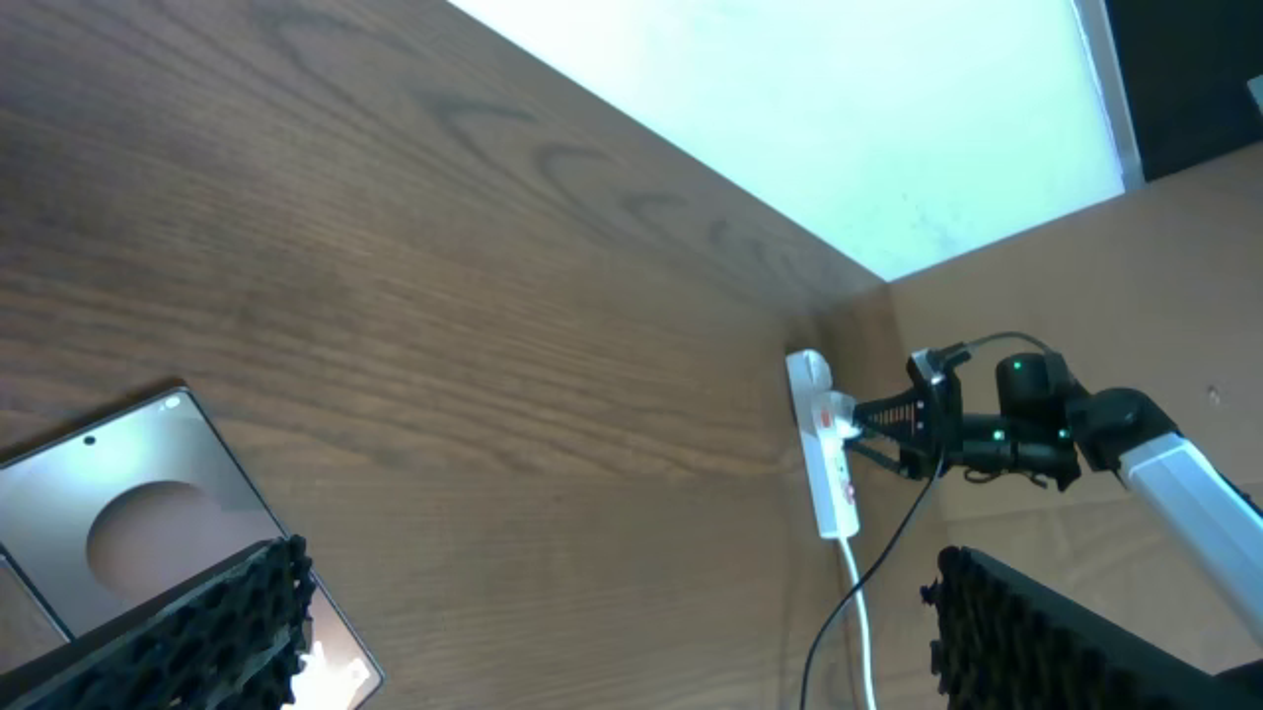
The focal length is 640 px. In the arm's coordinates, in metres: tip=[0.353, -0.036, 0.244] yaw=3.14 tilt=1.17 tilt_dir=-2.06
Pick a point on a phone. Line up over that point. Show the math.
Phone: pixel (133, 505)
Where the gripper would land: (142, 648)
Gap right in the picture ≈ -0.021 m
Gap up in the picture ≈ 0.050 m
Picture right, in the arm's axes = (cos(yaw), sin(yaw)) = (cos(3.14), sin(3.14)) = (-1.000, 0.002)
Picture up, in the arm's axes = (-sin(yaw), cos(yaw)) = (-0.002, -1.000)
Move = gap right × picture right + gap up × picture up = -0.021 × (-1.000, 0.002) + 0.050 × (-0.002, -1.000) = (0.021, -0.050) m
New position = tip + move = (0.353, -0.036) + (0.021, -0.050) = (0.374, -0.086) m
Length of the move = √(0.021² + (-0.050)²) = 0.054 m
Already lined up (within 0.02 m)? 0.054 ≥ 0.02, so no
